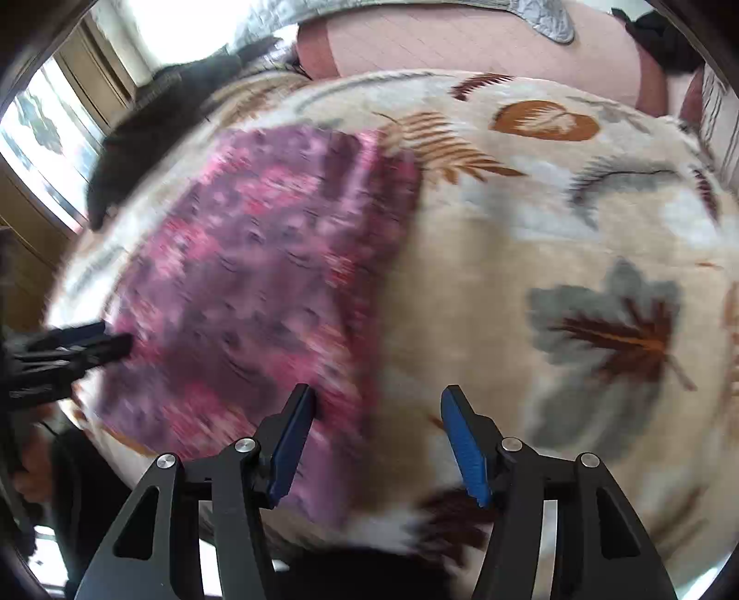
So how far away from us is point column 435, row 111 in this picture (cm)? Approximately 27.7 centimetres
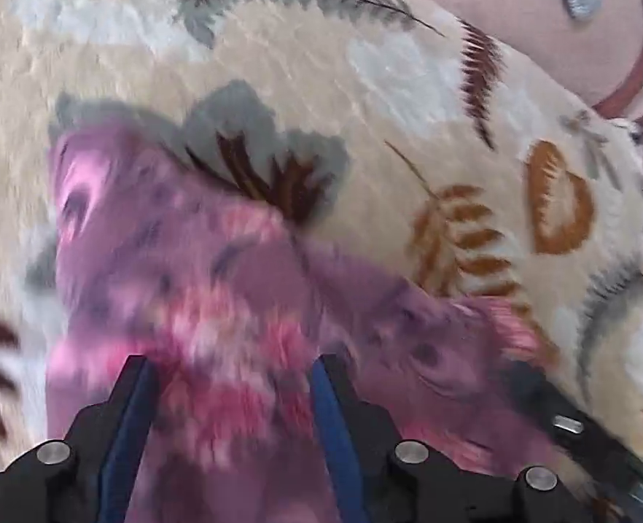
So how far away from us is point column 280, row 454 in this picture (cm)? Approximately 11.0 centimetres
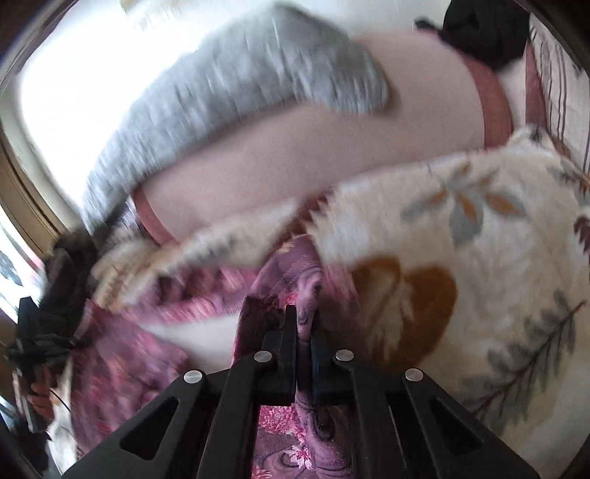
So how far away from us is point column 447, row 101 in this picture (cm)? Approximately 22.6 centimetres
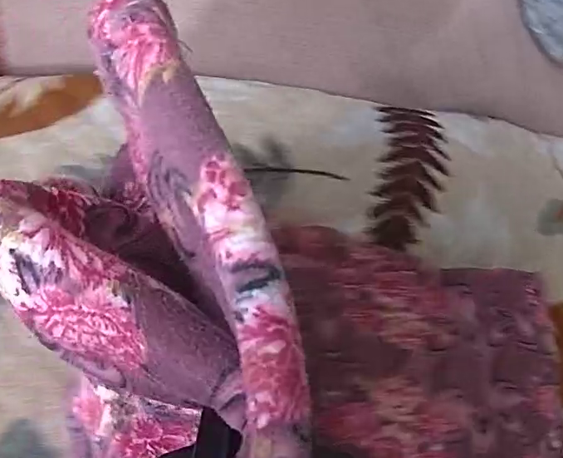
So how far away from us is point column 343, row 224 in this picture (cm)? Approximately 30.7 centimetres
